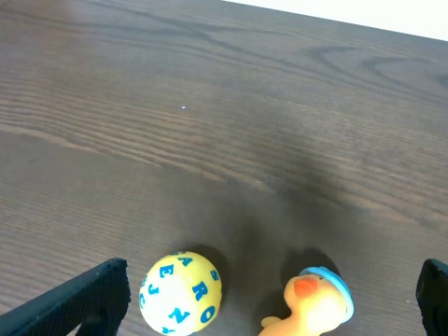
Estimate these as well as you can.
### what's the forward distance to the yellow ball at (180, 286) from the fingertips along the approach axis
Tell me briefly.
It's 9.5cm.

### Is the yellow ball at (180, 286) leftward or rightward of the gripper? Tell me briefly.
Left.

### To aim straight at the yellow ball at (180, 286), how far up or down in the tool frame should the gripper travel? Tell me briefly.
10.8cm down relative to the gripper axis.

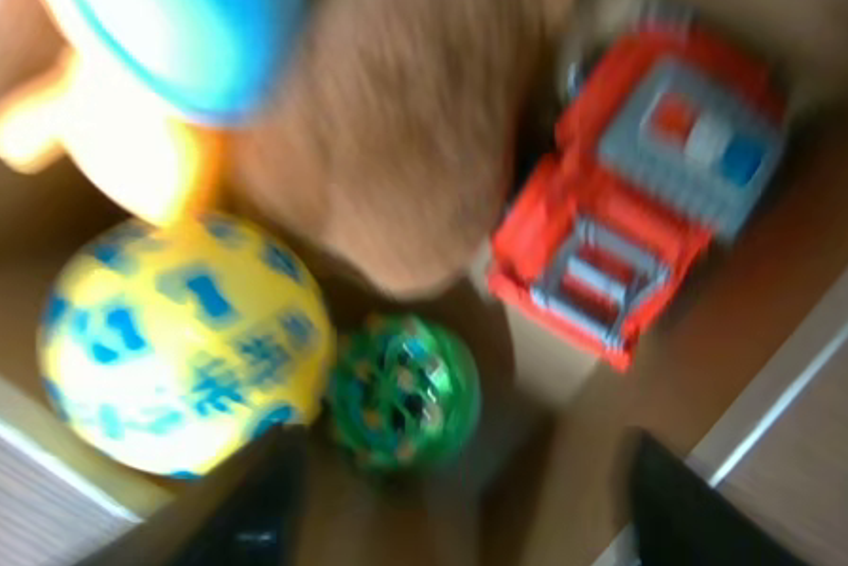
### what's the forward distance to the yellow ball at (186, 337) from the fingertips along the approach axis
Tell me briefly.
It's 4.4cm.

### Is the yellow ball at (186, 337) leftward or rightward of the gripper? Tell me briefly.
Left.

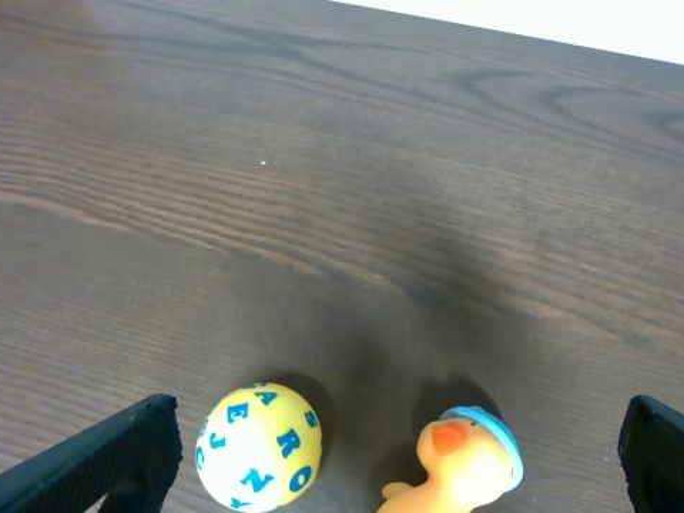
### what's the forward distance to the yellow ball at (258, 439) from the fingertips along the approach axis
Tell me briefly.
It's 9.4cm.

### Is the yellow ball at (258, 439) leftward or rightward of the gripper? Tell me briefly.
Left.

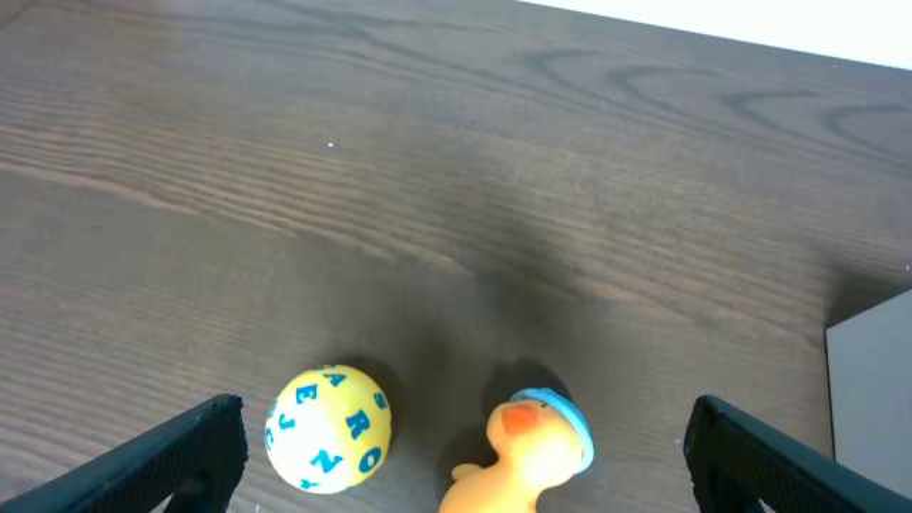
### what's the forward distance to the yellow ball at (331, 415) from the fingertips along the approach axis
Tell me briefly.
It's 10.0cm.

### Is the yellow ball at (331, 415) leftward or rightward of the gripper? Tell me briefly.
Left.

